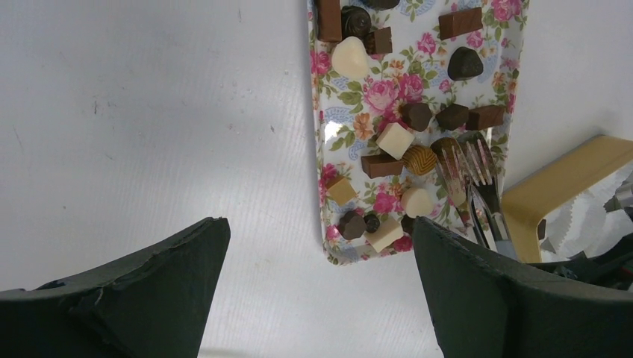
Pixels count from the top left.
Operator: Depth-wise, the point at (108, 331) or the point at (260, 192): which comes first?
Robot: Closer: the point at (108, 331)
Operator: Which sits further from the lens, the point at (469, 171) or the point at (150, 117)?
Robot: My answer is the point at (469, 171).
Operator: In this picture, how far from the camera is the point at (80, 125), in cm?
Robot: The depth is 24.1 cm.
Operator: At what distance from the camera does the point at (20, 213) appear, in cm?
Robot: It's roughly 24.7 cm from the lens.
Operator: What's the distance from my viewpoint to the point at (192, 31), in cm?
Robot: Around 24.3 cm.
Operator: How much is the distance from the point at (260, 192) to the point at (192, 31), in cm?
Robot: Around 14.1 cm.
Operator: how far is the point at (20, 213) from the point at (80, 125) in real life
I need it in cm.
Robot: They're about 8.5 cm apart.
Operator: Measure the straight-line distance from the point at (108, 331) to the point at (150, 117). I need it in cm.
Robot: Around 22.0 cm, point to point.
